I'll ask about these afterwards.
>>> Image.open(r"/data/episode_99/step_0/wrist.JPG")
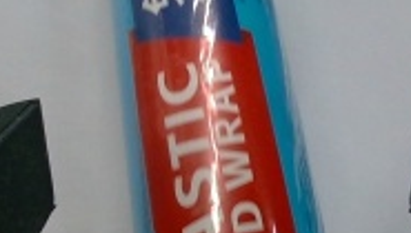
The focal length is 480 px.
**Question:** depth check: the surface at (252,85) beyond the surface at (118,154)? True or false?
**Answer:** False.

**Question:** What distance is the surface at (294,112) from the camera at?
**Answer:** Approximately 0.151 m.

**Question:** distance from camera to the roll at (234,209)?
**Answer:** Approximately 0.127 m.

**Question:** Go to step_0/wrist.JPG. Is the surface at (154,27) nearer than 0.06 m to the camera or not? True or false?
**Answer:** False.

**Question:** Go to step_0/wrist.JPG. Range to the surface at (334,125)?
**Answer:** Approximately 0.202 m.

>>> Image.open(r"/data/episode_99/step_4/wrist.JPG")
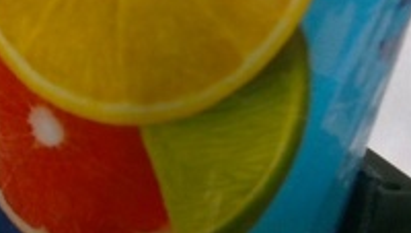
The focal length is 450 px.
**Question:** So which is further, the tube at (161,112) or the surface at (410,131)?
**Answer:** The surface at (410,131).

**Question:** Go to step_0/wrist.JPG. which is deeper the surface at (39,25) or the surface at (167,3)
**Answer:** The surface at (39,25).

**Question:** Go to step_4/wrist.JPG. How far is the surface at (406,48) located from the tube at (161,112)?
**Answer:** Approximately 0.332 m.

